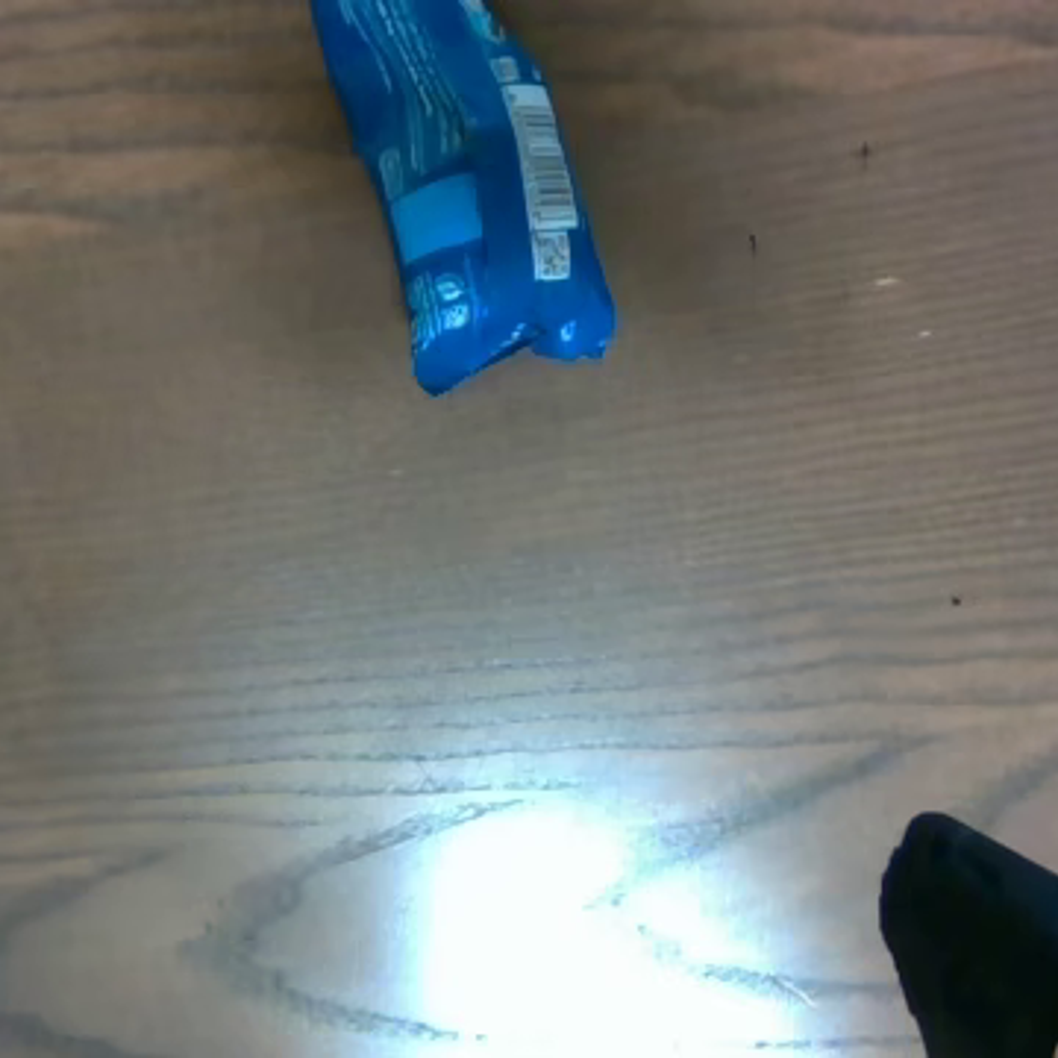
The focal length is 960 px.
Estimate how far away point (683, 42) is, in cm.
26.0
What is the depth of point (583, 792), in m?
0.276
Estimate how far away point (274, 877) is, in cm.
28.3
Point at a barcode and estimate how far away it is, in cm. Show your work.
Position in the image: (530, 116)
Opposite edges: (529, 86), (556, 230)
Apparent size = √((556 - 529)² + (230 - 86)²) = 147 px
True size ≈ 3.6 cm
Depth = focal length · true size / apparent size = 960 · 3.6 / 147 = 23.5 cm
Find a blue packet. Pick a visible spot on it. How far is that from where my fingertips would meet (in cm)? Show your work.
Where the fingertips would meet: pixel (414, 870), depth ≈ 9.5 cm
Blue packet: pixel (439, 86), depth ≈ 23.2 cm
Forward = object depth - fingertip depth = 23.2 - 9.5 = 13.7 cm
Right of the fingertips ≈ 0.5 cm
Down from the fingertips ≈ -14.3 cm
Distance = √(forward² + right² + down²) = √(13.7² + 0.5² + (-14.3)²) = 19.8 cm
